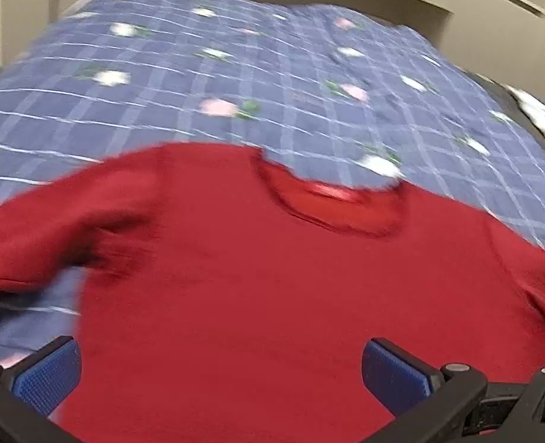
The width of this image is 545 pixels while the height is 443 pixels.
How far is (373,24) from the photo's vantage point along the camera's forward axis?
1.154 metres

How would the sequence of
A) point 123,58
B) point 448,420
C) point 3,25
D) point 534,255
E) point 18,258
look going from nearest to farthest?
1. point 448,420
2. point 18,258
3. point 534,255
4. point 123,58
5. point 3,25

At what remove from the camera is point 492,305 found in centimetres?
36.9

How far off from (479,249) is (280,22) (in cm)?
81.7

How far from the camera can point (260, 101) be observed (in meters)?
0.615

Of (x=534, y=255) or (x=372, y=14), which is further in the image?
(x=372, y=14)

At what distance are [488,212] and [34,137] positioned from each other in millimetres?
528

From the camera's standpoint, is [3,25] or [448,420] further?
[3,25]

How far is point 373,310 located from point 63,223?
247 millimetres

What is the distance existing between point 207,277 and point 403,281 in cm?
17.4

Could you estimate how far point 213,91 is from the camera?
0.611m

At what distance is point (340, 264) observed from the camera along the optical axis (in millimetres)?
376

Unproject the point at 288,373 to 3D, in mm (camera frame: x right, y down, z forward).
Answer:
(12, 97, 273)

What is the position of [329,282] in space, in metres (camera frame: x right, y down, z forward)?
(0.047, 0.049, 0.355)

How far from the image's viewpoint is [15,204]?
0.325 m

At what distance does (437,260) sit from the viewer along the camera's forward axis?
412 mm

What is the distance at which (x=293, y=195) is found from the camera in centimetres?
44.0

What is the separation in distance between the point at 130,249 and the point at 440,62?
3.500 feet

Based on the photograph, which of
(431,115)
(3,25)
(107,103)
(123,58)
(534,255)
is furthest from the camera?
(3,25)

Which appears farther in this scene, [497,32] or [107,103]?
[497,32]

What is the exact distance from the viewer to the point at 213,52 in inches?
29.38

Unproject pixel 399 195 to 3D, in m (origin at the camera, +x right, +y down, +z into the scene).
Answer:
(0.148, -0.030, 0.497)

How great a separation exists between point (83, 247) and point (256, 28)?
800 millimetres
